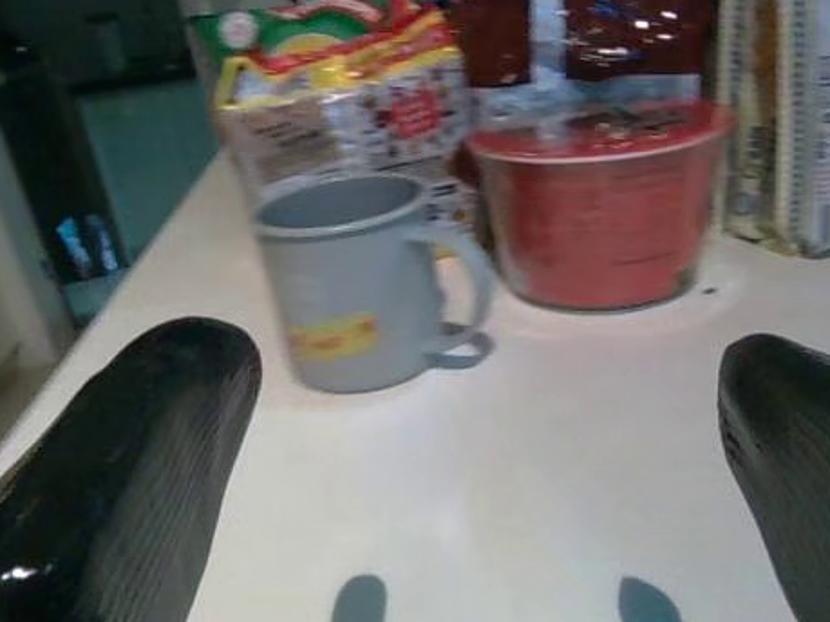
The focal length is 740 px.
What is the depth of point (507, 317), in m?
0.38
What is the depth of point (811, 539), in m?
0.08
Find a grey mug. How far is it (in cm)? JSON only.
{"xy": [346, 243], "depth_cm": 29.5}
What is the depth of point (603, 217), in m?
0.34
